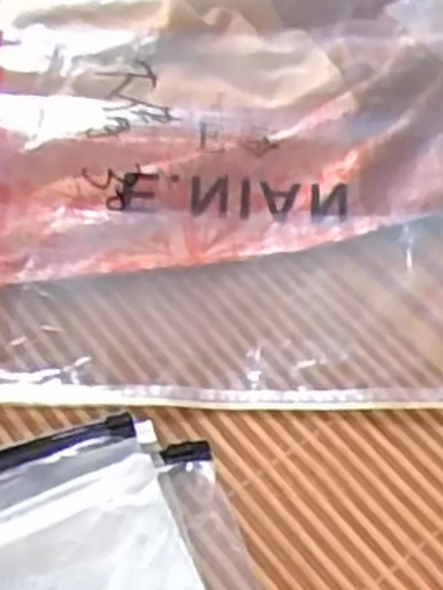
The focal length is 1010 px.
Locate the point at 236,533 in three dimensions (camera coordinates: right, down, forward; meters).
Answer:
(0.007, 0.112, 0.474)

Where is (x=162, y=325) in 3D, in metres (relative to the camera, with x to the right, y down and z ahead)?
(-0.032, 0.016, 0.548)

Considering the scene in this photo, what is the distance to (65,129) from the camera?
619mm

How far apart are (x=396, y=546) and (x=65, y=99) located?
33.8cm

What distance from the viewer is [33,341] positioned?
0.54m

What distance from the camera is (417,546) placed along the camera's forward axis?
0.47 m

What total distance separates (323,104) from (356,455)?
0.806 feet

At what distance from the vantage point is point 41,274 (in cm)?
56.7

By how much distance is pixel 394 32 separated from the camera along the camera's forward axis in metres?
0.66

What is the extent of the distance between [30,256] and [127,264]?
0.05m

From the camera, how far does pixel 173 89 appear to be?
0.65 meters

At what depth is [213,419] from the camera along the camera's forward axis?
515 millimetres

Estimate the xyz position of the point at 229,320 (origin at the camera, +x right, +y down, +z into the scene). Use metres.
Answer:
(0.005, 0.014, 0.553)

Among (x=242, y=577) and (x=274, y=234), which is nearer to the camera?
(x=242, y=577)

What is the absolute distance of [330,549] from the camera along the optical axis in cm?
46.8

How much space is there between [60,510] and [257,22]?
0.37m

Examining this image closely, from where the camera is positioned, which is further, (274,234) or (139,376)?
(274,234)

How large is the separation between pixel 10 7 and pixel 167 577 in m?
0.43

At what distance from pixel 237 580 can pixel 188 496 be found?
48 millimetres

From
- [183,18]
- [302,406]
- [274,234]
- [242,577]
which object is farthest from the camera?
[183,18]

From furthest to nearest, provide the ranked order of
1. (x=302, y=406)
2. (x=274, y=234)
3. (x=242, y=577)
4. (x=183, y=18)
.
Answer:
(x=183, y=18) > (x=274, y=234) > (x=302, y=406) > (x=242, y=577)

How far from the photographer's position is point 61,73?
0.65m
